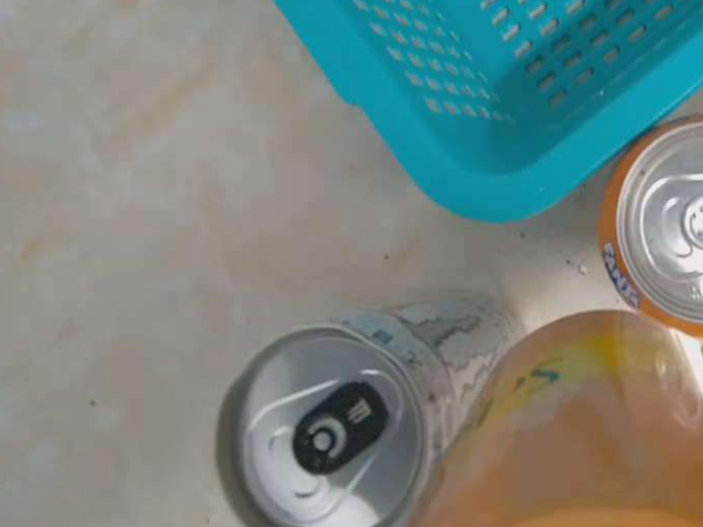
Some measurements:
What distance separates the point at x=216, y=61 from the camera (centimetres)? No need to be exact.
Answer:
about 36 cm
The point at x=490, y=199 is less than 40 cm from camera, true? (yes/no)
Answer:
yes
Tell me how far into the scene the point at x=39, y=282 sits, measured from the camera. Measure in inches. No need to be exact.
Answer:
about 15 in
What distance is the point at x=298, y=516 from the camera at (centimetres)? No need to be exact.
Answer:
about 19 cm
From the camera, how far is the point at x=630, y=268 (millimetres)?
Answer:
about 181 mm
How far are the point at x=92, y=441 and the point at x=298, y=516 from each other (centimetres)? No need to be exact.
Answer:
about 22 cm
